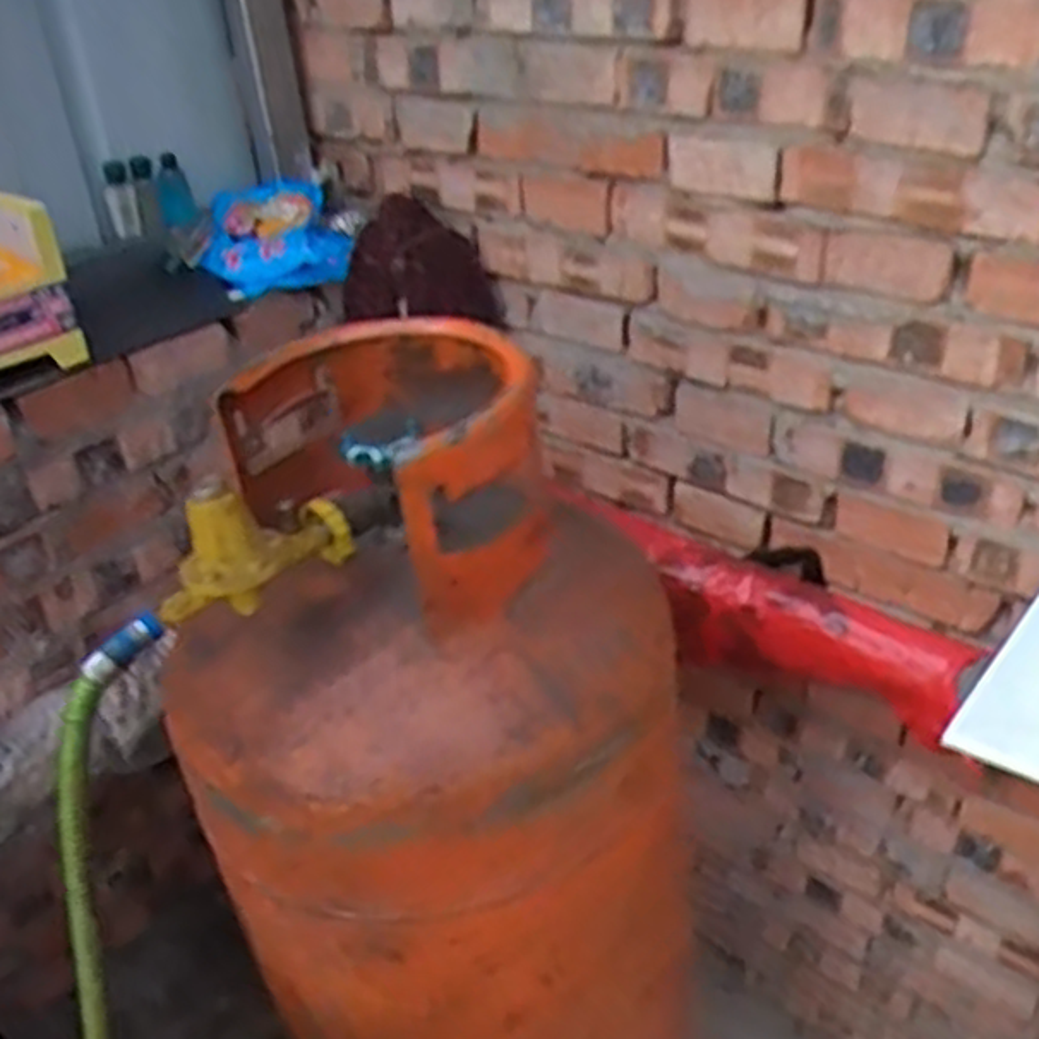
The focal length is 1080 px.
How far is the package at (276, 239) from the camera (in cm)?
132.3
